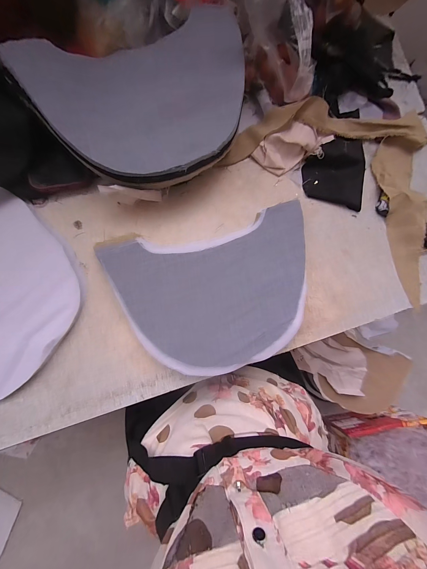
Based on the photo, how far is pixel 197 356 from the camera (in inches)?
12.94

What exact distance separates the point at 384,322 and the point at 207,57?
916 millimetres

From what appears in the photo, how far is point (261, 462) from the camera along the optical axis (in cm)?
26.3

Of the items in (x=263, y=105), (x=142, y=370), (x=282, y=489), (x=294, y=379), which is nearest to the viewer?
(x=282, y=489)

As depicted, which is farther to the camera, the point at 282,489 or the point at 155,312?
the point at 155,312

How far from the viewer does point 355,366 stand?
0.665 metres

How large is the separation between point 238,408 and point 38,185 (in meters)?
0.440

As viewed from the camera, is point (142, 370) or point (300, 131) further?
point (300, 131)

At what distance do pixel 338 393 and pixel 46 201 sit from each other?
0.783 metres

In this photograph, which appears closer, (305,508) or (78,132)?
(305,508)

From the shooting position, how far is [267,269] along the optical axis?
35.4 centimetres

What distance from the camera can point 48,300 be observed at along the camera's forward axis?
32.9 centimetres

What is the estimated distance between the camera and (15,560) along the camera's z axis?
0.649 m

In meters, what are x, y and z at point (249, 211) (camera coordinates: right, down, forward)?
(0.058, -0.117, 0.389)

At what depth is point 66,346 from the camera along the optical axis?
336 mm

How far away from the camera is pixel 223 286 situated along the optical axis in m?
0.343

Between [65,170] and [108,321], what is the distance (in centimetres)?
22.7

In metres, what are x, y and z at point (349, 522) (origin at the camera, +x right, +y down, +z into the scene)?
(0.100, 0.175, 0.177)

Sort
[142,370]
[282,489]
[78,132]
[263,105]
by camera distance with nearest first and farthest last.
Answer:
[282,489]
[78,132]
[142,370]
[263,105]

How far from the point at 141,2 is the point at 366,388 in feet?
2.992

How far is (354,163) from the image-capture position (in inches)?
16.70

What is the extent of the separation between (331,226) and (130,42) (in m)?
0.412

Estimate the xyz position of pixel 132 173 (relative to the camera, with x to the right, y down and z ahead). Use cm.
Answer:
(-10.2, -13.9, 30.2)
